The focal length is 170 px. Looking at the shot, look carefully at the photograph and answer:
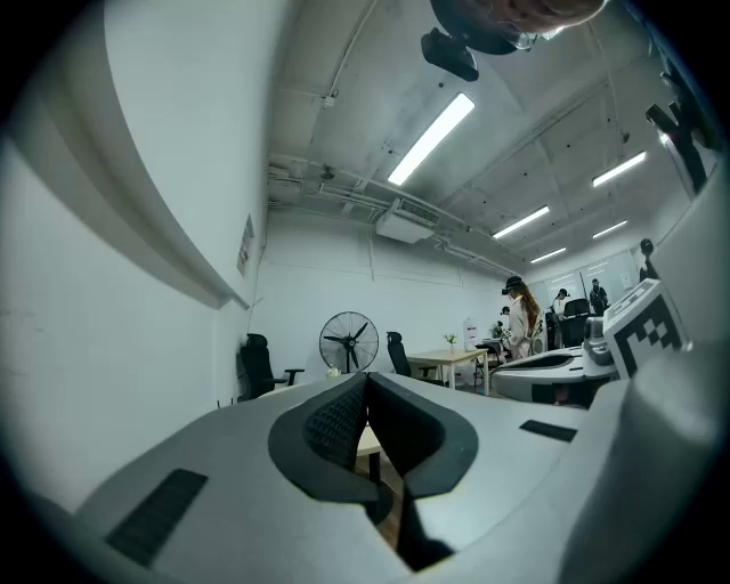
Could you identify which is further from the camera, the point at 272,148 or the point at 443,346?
the point at 443,346

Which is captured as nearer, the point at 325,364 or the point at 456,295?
the point at 325,364

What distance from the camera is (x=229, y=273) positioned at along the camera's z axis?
3.597 feet

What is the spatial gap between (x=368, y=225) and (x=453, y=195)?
174.0cm

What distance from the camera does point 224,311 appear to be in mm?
1255

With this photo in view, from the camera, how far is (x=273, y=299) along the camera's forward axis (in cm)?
216.7

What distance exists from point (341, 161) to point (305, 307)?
82.73 inches

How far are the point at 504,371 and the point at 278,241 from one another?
2.81 metres

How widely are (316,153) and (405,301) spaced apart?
279.8 cm

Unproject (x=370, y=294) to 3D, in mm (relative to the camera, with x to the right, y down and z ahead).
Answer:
(87, 120, 2896)

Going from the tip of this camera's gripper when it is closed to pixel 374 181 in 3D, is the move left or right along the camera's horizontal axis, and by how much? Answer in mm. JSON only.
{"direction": "right", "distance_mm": 122}

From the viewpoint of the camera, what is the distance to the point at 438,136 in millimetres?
1310

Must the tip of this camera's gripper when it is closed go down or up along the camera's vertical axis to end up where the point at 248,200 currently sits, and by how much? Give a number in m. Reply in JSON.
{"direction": "up", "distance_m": 0.841}

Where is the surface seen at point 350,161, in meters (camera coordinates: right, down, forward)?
(-0.195, -1.735, 2.039)

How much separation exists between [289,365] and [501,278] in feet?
24.67

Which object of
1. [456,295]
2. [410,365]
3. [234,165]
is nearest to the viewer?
[234,165]

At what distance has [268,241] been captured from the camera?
2.33 m

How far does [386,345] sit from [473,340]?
2312mm

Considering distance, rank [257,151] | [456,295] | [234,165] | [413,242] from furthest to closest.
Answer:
1. [456,295]
2. [413,242]
3. [257,151]
4. [234,165]

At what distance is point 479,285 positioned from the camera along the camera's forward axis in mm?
4697

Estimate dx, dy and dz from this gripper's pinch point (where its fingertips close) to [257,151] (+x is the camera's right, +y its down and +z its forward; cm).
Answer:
(-96.1, -126.6, 102.0)

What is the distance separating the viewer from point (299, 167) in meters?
1.86

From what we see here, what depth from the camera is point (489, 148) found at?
1.81 meters

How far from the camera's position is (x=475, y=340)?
350.1 centimetres

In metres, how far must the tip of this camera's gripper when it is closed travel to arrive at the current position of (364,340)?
2.24

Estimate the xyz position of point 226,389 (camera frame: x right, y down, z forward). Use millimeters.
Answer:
(-1214, 895, 1131)

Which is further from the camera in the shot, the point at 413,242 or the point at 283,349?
the point at 413,242
